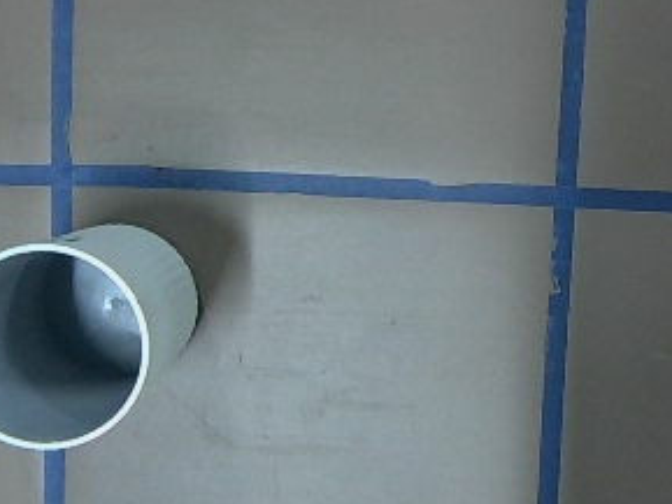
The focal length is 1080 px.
What's the camera's distance to the surface at (417, 82)?
~19.8 inches
i need the depth for the surface at (29, 384)
~19.5 inches
Estimate how far from the lens the surface at (412, 347) is.
~20.5 inches
What distance separates the surface at (417, 29) from the camera?
~19.6 inches
Guess how far the surface at (442, 180) is from the lens.
~20.0 inches
How far is it from the surface at (417, 29) over to the surface at (417, 82)?
~1.0 inches
Estimate depth: the surface at (461, 87).
~19.7 inches
What's the distance from my viewpoint to the surface at (447, 291)?
~20.3 inches
